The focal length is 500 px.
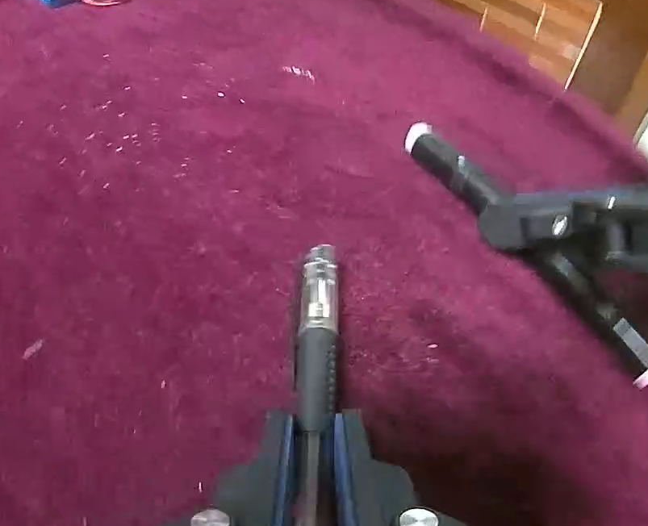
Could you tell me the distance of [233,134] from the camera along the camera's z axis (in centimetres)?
21.3

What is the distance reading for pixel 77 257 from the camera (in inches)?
6.20

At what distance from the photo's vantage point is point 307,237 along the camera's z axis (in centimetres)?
18.0

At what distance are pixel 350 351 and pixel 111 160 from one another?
0.414 feet

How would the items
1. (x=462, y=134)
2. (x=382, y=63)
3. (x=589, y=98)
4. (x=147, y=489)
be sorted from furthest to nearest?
(x=589, y=98)
(x=382, y=63)
(x=462, y=134)
(x=147, y=489)

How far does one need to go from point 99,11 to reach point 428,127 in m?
0.24

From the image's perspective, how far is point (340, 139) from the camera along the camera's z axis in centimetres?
22.3

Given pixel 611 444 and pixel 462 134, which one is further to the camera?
pixel 462 134

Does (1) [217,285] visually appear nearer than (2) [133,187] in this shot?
Yes

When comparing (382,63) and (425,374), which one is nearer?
(425,374)

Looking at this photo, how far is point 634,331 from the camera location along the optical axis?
161 mm

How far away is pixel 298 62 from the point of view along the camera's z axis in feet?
0.88

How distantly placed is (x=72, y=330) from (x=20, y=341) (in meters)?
0.02

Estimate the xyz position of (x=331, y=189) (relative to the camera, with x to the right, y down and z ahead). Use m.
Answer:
(0.003, -0.029, 0.199)

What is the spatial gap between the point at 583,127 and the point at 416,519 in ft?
0.91

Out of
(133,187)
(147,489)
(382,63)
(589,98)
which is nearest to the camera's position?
(147,489)

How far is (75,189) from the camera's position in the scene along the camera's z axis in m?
0.18

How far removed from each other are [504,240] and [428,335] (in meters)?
0.05

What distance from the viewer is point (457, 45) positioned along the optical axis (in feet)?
1.03

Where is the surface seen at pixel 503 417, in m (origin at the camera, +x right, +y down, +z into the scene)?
(0.057, 0.048, 0.144)

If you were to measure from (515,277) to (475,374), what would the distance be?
5.1cm

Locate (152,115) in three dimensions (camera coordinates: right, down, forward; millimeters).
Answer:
(-79, -70, 215)

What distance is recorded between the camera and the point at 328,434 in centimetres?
12.0
